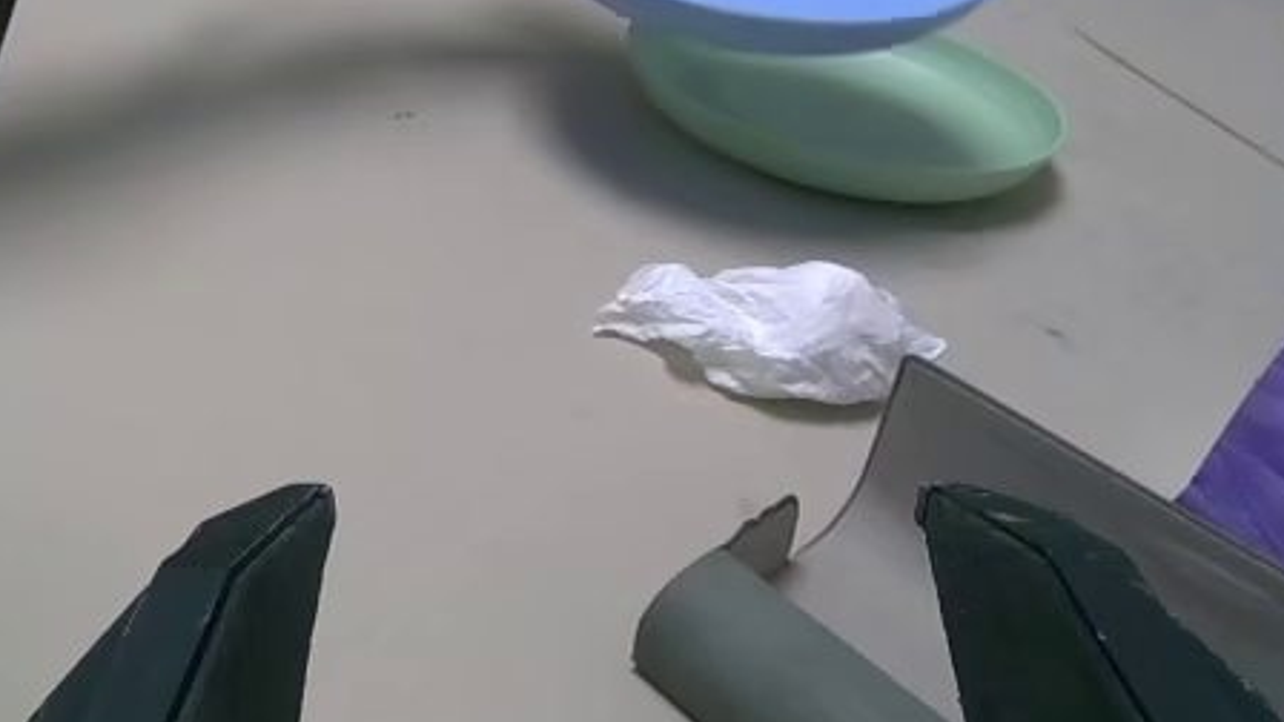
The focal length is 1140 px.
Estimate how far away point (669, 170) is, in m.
0.443
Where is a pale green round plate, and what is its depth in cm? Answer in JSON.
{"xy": [930, 121], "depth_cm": 51.3}
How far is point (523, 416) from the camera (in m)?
0.305
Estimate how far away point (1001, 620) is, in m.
0.104
